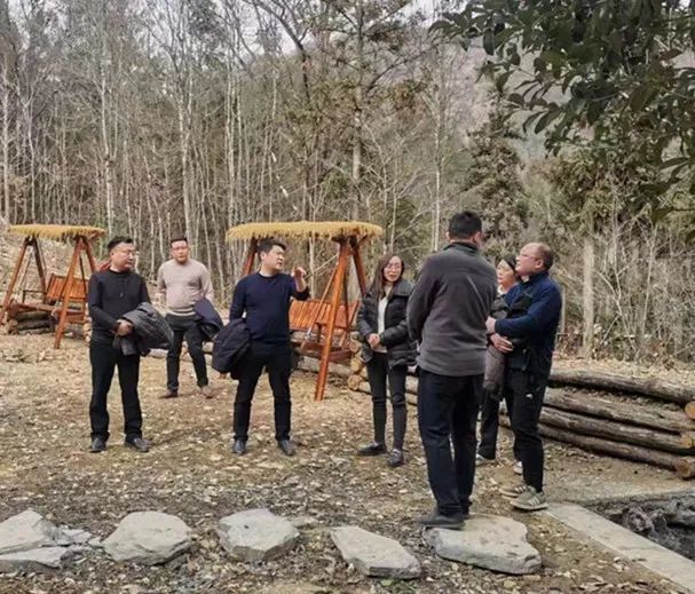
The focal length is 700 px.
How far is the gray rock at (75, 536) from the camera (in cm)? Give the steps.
Opposite edges: (57, 536), (93, 536)
Real size ≈ 19.9 cm
Size in the image = 93 - 57 = 36 px
Depth = focal length * real size / size in the image = 700 * 19.9 / 36 = 386.9 cm
